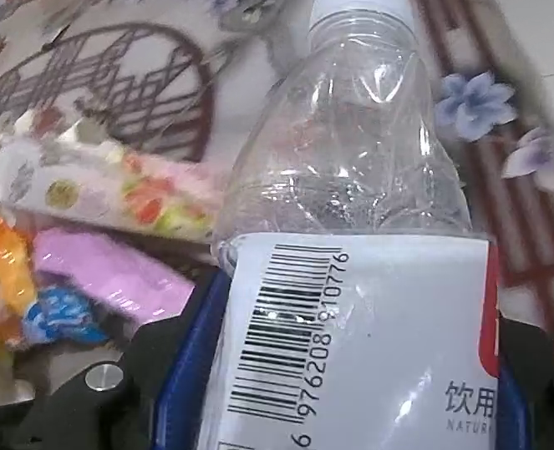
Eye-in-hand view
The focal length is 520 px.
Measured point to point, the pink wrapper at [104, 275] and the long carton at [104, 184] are 4 centimeters apart.
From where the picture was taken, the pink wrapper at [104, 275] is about 24 centimeters away.
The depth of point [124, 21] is 55 centimeters.
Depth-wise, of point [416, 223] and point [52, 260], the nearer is point [416, 223].
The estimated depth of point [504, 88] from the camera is 32 centimeters.
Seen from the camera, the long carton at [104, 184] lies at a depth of 23 centimeters.
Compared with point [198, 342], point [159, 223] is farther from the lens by 16 centimeters.
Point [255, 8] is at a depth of 48 centimeters.
